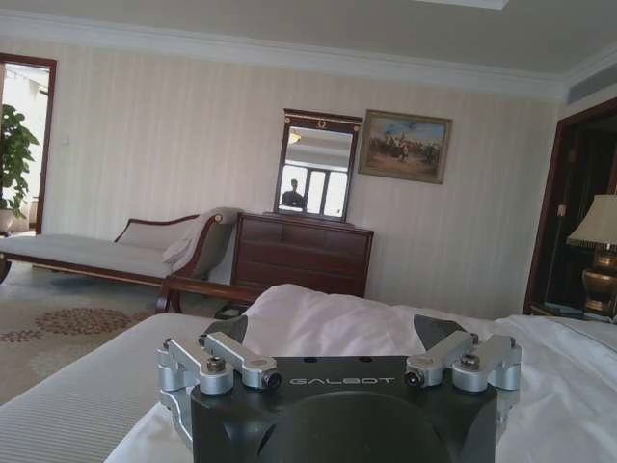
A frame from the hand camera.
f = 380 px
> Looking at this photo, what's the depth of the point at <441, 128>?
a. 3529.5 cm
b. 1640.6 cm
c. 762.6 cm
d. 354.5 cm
d
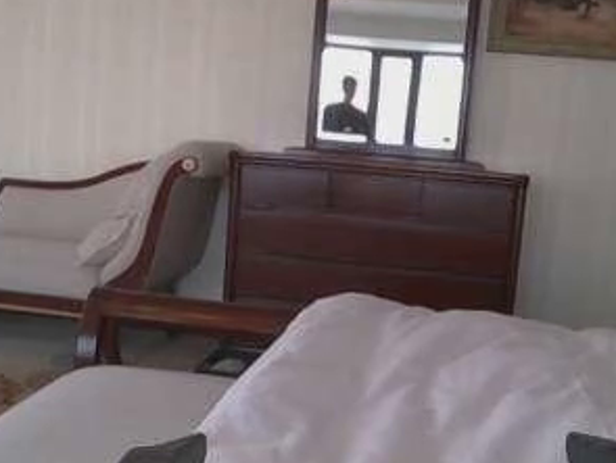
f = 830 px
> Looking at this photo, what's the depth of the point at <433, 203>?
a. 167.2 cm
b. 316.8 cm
b
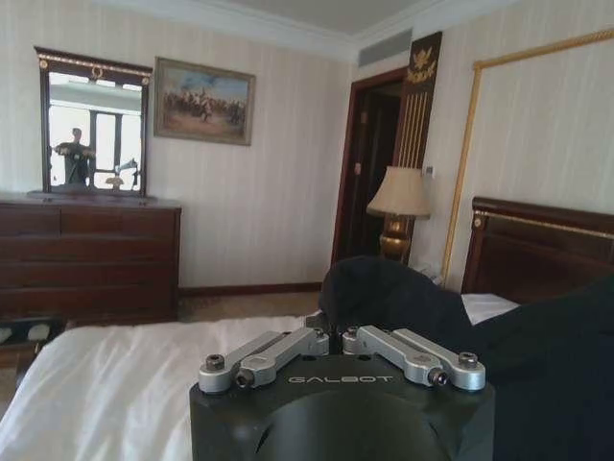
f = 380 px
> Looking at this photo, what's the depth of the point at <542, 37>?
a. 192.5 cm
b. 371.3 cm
a
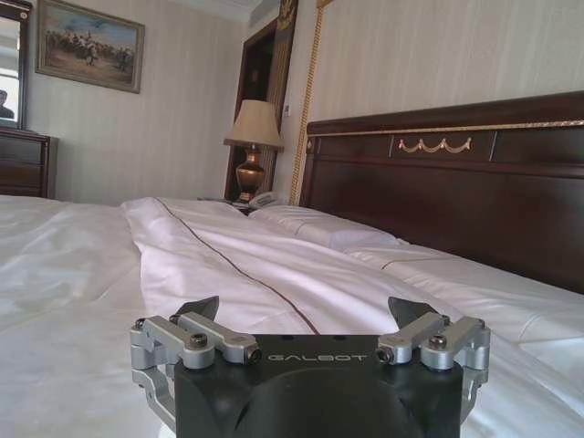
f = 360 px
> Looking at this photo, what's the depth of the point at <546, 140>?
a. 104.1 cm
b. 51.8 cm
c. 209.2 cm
a
